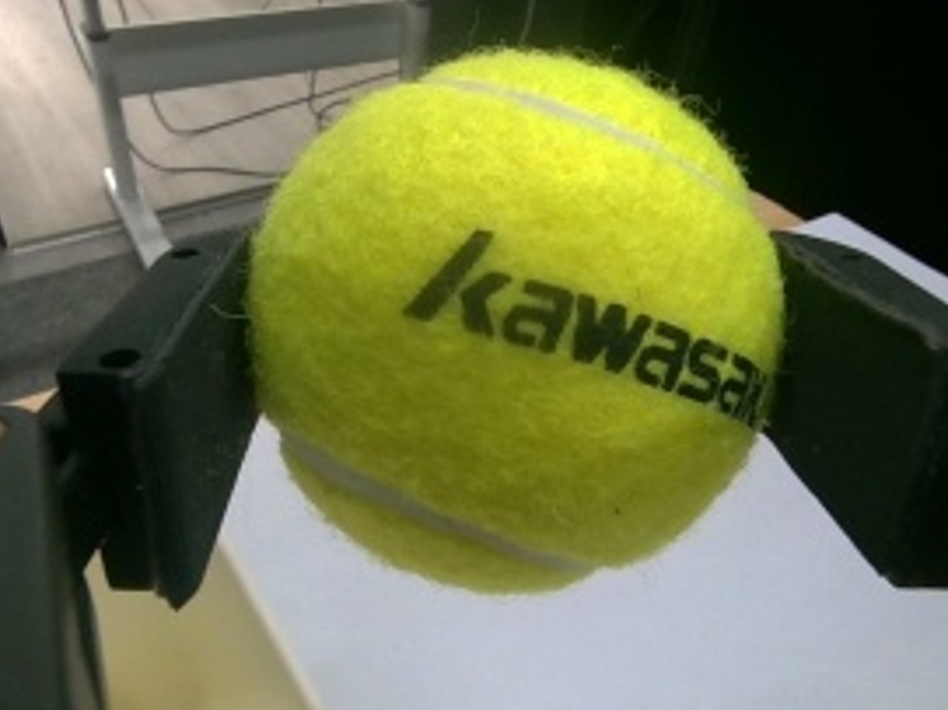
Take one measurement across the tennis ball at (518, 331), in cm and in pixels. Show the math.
Real size ~ 5.1 cm
Edge pixels: (419, 81), (612, 565)
Size in the image = sqrt((612 - 419)**2 + (565 - 81)**2) = 521 px
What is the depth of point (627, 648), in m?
0.336
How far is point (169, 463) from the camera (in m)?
0.074
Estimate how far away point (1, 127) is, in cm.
205.9
